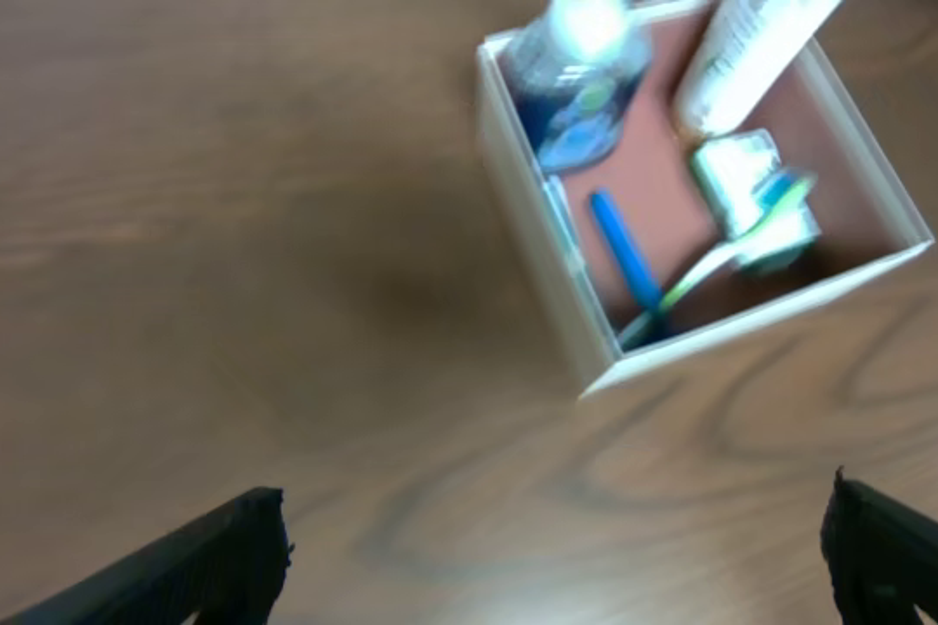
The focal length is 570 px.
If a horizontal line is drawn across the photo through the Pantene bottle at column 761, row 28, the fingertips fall below it.
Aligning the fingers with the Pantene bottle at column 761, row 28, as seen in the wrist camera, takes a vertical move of 7.7cm up.
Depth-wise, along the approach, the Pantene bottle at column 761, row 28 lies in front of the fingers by 26.3cm.
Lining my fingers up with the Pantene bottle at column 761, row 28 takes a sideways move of 11.5cm to the right.
